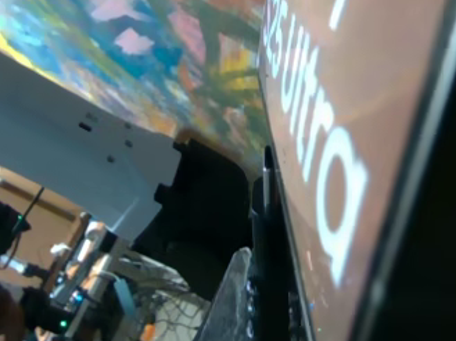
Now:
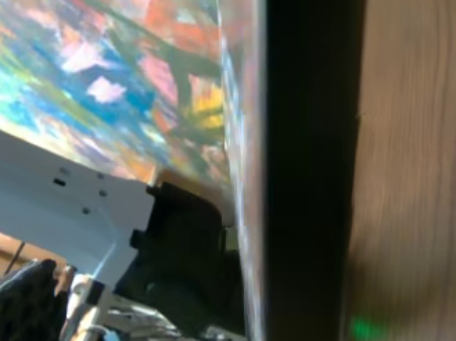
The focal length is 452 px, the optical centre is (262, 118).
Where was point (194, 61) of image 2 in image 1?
[226, 20]
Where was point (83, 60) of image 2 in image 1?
[113, 9]
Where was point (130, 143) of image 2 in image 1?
[154, 98]
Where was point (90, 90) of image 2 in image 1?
[118, 41]
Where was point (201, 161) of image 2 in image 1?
[223, 123]
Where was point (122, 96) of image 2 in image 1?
[149, 50]
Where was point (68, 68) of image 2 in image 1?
[98, 16]
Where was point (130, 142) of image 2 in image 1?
[154, 97]
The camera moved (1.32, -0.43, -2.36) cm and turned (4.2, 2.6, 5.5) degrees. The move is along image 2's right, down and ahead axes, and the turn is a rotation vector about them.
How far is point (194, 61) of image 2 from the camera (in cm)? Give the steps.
Same point in image 1: (226, 20)
Lens distortion: small
Without the rotation = (226, 20) rotated by (-4.2, -2.6, -5.5) degrees = (198, 59)
Disparity in x = 198 - 194 = 4 px, too small to triangulate
Depth by eye: about 108.6 cm
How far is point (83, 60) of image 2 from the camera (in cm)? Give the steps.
Same point in image 1: (113, 9)
Lens distortion: small
Without the rotation = (113, 9) rotated by (-4.2, -2.6, -5.5) degrees = (84, 58)
Disparity in y = 58 - 60 = -2 px, too small to triangulate
Depth by eye: about 118.6 cm
